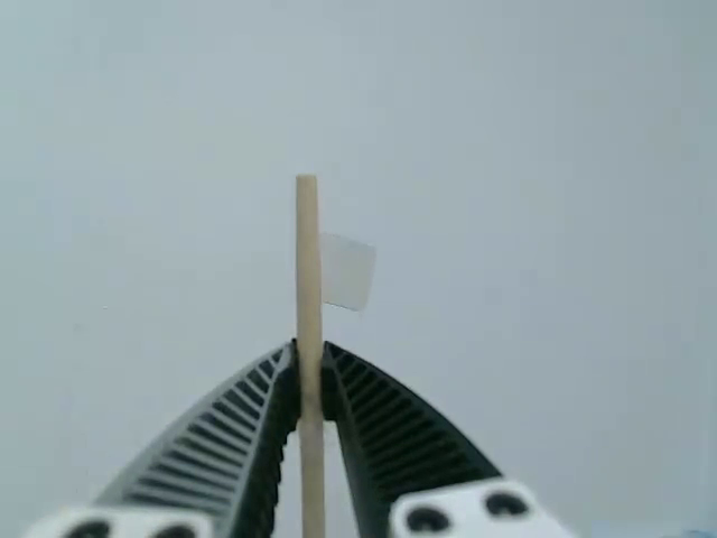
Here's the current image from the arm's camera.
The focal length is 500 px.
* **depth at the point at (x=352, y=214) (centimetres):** 42.7
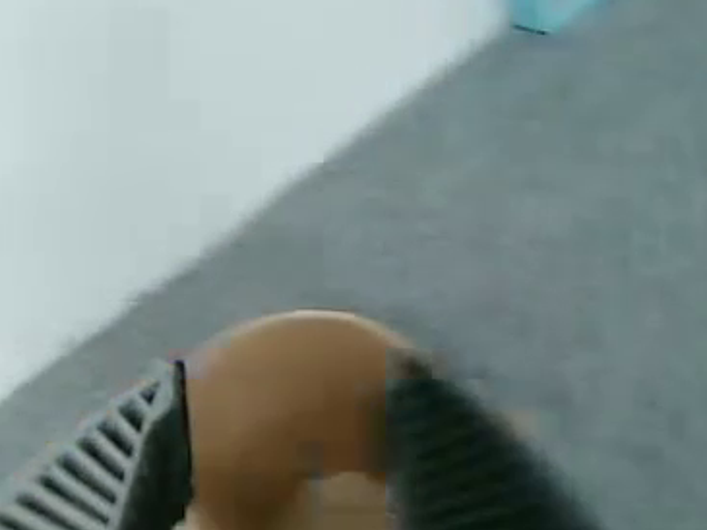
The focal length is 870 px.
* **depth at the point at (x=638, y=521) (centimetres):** 35.3
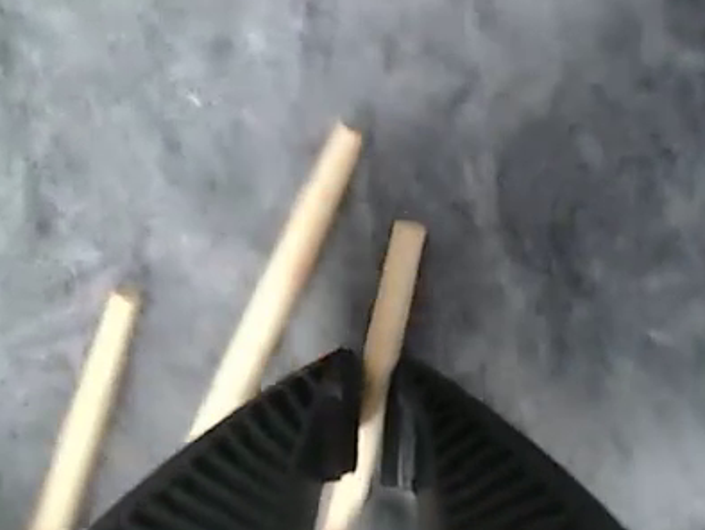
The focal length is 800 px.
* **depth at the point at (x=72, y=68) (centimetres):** 12.7
